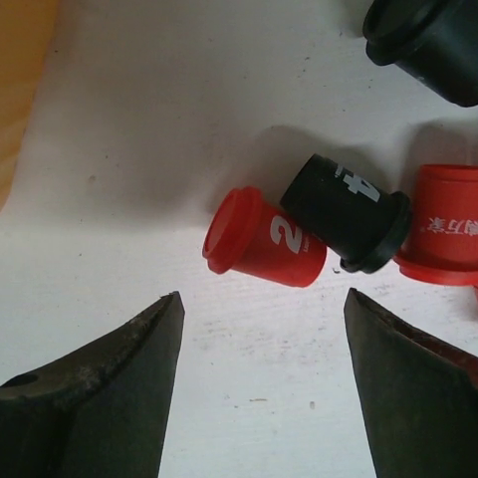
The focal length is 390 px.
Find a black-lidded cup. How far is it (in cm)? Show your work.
Location: (361, 221)
Edge pixels: (294, 178), (398, 247)
Apparent size = √((398 − 294)² + (247 − 178)²) = 125 px
Physical size ≈ 4.4 cm
Distance from the camera = focal length × physical size ÷ apparent size = 390 × 4.4 ÷ 125 = 13.7 cm
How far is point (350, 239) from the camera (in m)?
0.14
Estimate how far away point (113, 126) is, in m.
0.16
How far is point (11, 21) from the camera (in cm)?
10.4
